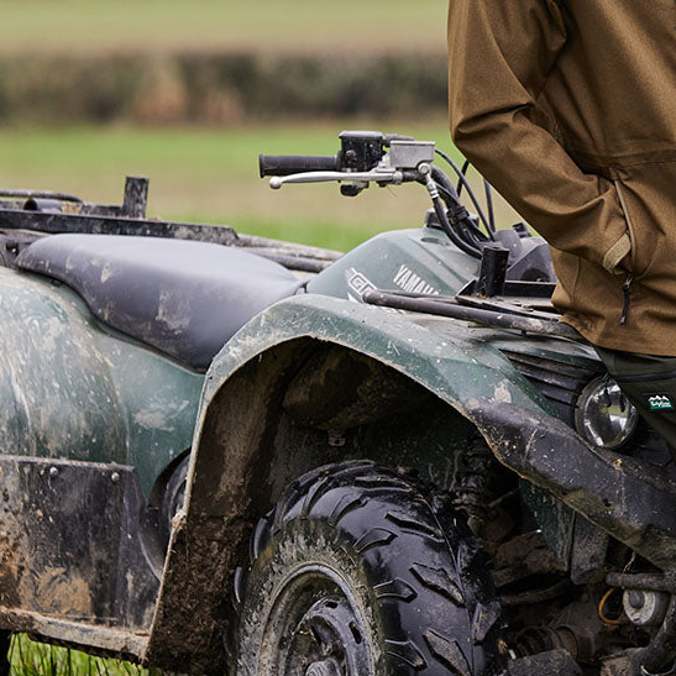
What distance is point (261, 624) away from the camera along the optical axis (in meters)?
3.87

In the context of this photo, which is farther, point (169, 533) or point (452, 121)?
point (169, 533)

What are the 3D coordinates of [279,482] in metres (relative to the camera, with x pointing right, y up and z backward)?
(-0.11, -0.28, -4.14)

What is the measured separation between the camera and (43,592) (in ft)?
14.4

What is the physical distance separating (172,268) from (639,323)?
1.43 m

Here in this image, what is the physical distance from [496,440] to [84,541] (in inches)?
51.7

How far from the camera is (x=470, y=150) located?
3459 mm

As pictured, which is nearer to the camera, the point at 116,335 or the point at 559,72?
the point at 559,72

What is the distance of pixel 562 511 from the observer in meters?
3.59

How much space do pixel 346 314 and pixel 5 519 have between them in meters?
1.08

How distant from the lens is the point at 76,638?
13.9 ft

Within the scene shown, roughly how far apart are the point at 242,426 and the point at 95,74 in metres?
45.0

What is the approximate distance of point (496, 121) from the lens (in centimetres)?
342

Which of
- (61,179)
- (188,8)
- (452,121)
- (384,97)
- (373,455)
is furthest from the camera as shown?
(188,8)

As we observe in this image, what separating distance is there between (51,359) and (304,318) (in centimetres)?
96

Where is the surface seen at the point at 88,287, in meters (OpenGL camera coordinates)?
(-0.55, 0.11, -4.64)

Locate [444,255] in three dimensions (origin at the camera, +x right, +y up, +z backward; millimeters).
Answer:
(204, 159, -4004)

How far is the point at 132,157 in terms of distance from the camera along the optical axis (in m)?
34.6

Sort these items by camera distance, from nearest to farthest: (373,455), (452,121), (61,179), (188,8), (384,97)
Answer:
(452,121)
(373,455)
(61,179)
(384,97)
(188,8)

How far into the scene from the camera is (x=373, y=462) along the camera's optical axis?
3832 millimetres

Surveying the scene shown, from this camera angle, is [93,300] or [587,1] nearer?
[587,1]

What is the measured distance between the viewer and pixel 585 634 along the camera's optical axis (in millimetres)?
3752

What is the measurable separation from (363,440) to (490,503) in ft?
1.29
